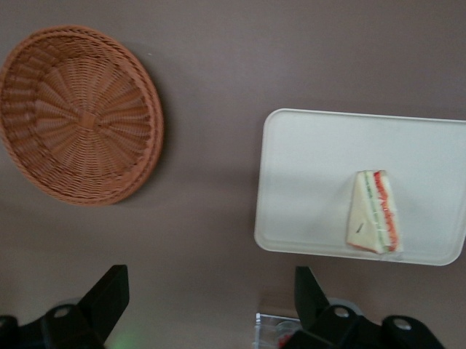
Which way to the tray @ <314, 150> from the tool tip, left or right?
right

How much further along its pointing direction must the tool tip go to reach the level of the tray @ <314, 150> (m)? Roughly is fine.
about 0.34 m

